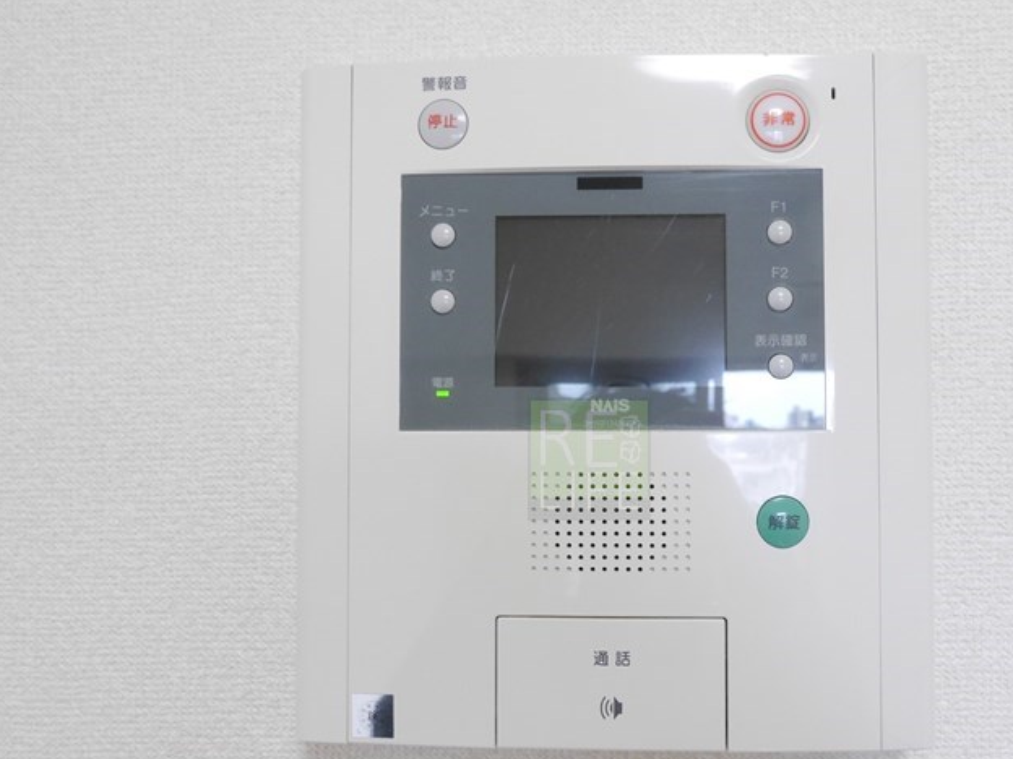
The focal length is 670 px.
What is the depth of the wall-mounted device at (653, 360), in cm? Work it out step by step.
Edge pixels: (613, 57), (613, 753)
Physical size ≈ 23.2 cm
Size in pixels = 753 − 57 = 696 px
Depth = focal length × physical size ÷ size in pixels = 670 × 23.2 ÷ 696 = 22.3 cm
